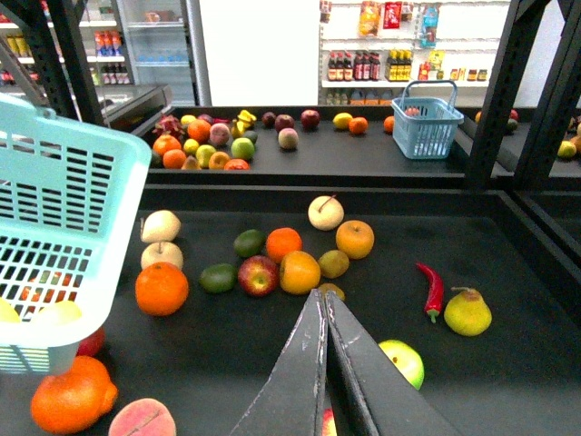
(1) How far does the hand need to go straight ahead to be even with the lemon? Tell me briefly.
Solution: Close to 241 millimeters.
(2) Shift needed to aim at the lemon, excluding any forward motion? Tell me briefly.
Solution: Go 291 millimeters to the left and 241 millimeters down.
